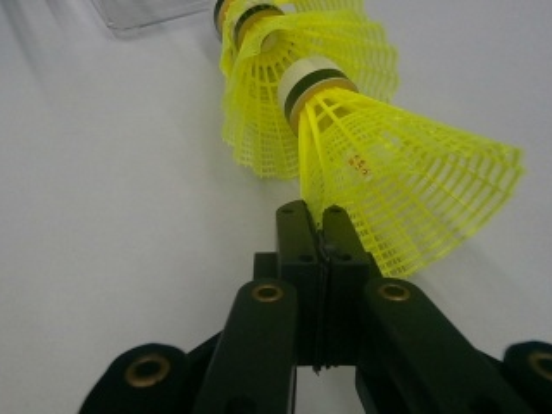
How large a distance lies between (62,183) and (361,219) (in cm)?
11.2

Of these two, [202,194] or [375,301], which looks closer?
[375,301]

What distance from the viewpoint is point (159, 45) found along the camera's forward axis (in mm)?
191

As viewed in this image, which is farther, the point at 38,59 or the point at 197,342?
the point at 38,59

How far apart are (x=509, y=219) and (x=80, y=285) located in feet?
0.535

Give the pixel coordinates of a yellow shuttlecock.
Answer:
(394, 163)

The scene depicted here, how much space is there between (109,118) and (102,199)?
0.042 metres

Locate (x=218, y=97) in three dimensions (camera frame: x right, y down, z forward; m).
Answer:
(-0.027, -0.051, 0.174)

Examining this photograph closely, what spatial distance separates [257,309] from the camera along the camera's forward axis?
2.52 inches

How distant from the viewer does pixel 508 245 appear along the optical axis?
14.5 cm

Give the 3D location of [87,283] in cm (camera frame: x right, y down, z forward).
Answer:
(-6.2, 2.5, 12.3)

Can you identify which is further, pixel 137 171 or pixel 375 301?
pixel 137 171

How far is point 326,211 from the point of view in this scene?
3.81 inches

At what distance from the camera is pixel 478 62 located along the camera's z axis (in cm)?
20.5

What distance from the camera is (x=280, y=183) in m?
0.150

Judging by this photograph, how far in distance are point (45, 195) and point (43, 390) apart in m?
0.069

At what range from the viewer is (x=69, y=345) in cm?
11.3

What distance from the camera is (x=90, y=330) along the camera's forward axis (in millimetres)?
116
